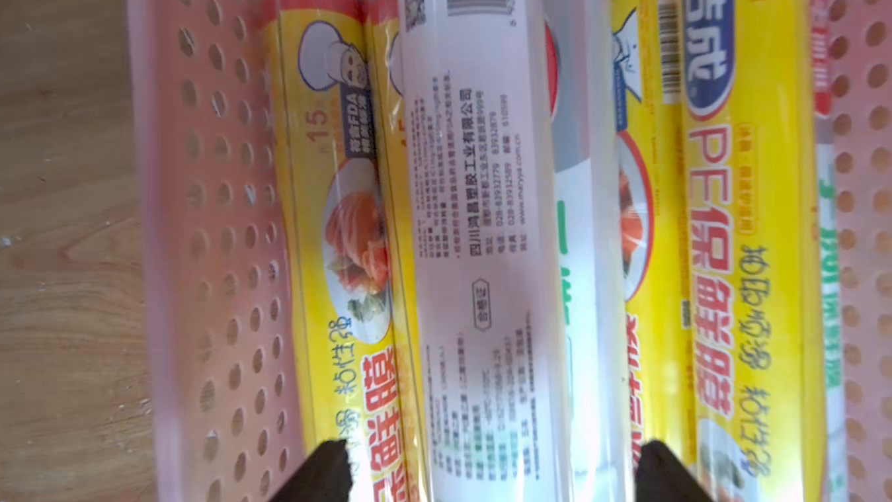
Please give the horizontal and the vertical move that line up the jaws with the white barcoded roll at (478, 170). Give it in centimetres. 0.2 to the left, then 4.1 up
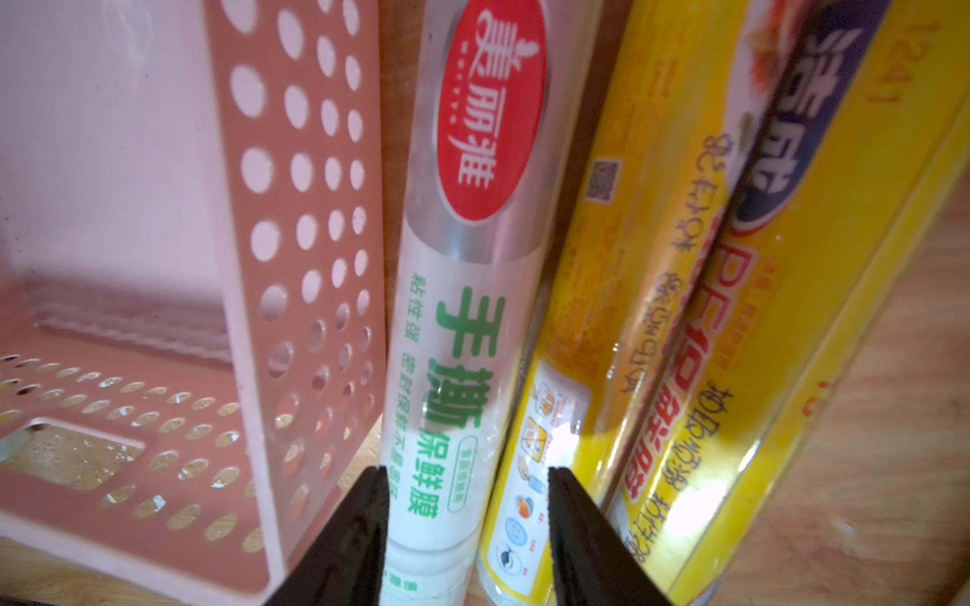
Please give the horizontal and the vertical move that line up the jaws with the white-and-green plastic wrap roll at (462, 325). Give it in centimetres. 0.5 to the left, then 3.7 up
